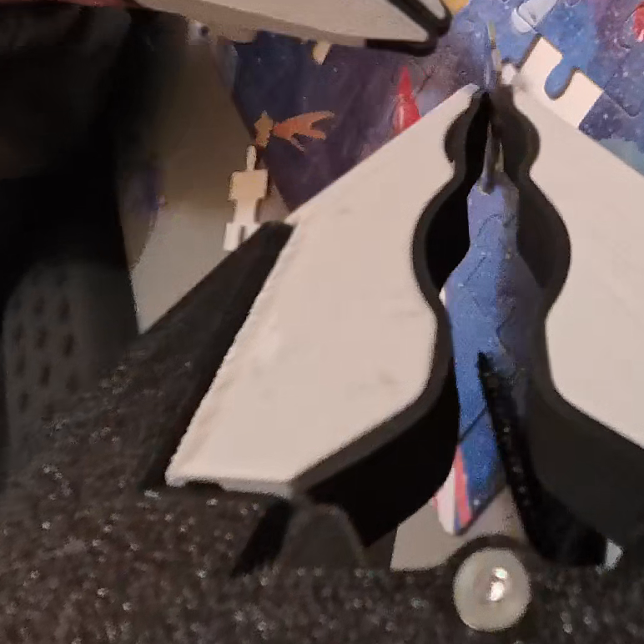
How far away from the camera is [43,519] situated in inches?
2.93

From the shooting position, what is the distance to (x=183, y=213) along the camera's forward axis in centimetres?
32.6

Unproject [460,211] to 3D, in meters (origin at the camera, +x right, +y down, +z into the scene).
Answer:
(0.021, -0.017, 0.102)

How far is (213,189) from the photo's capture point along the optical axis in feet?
0.986

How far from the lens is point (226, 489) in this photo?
0.239 ft

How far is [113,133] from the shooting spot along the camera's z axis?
0.411 m

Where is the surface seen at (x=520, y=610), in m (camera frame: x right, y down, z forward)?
(0.016, 0.021, 0.056)

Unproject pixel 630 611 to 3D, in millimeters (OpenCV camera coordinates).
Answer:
(23, 21, 52)

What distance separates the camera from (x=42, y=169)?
15.46 inches

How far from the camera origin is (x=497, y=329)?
0.539 ft

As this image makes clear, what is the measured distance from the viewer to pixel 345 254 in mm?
92

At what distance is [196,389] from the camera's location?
0.267ft
